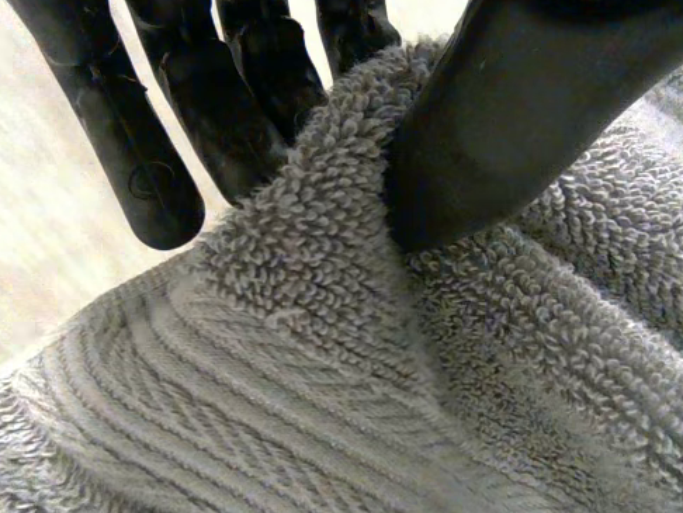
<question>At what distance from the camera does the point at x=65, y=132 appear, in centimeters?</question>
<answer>About 55.1 cm</answer>
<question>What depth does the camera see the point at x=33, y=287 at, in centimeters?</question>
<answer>About 54.3 cm</answer>
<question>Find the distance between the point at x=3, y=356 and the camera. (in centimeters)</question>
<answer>About 53.3 cm</answer>
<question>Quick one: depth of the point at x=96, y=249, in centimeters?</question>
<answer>About 57.6 cm</answer>
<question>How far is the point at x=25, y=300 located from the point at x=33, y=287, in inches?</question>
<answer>About 0.5 in</answer>
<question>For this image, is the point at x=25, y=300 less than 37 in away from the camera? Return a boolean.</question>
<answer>True</answer>
